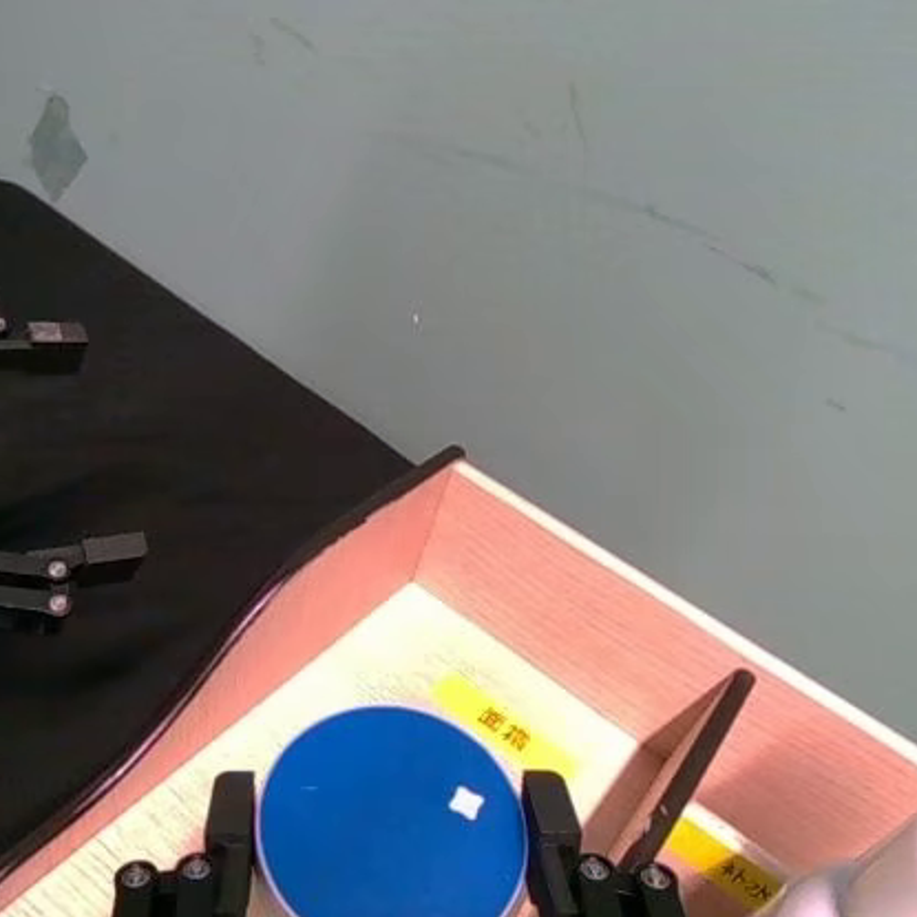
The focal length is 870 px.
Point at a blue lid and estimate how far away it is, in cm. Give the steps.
Location: (390, 829)
Opposite edges: (257, 835), (524, 835)
Apparent size = 524 - 257 = 267 px
Real size ≈ 4.6 cm
Depth = focal length × real size / apparent size = 870 × 4.6 / 267 = 15.0 cm
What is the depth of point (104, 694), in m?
0.350
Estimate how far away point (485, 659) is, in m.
0.290
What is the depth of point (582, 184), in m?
0.384
